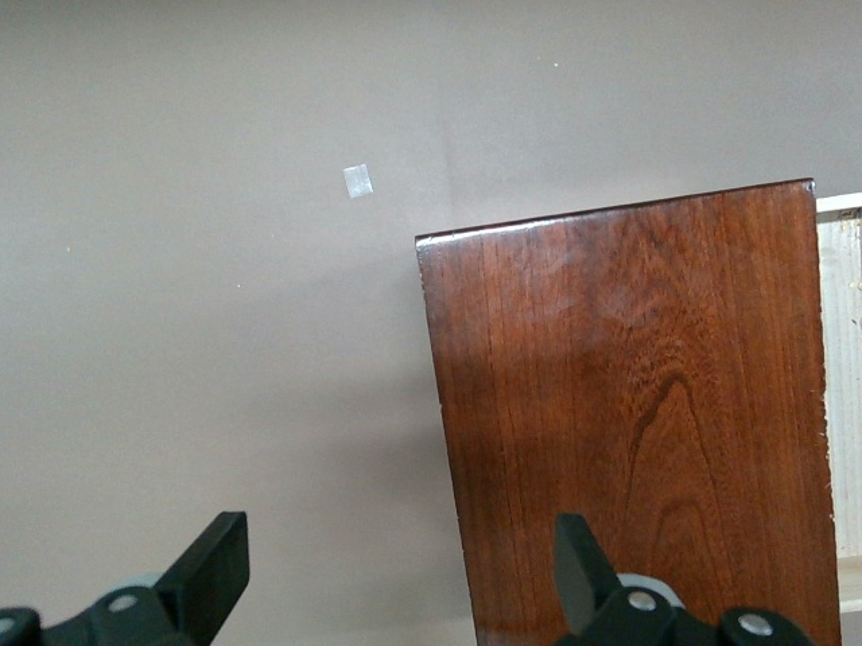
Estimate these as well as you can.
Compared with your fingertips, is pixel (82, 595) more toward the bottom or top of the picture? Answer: Bottom
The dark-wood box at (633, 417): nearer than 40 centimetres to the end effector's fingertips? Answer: Yes
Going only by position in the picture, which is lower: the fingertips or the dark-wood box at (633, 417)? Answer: The fingertips
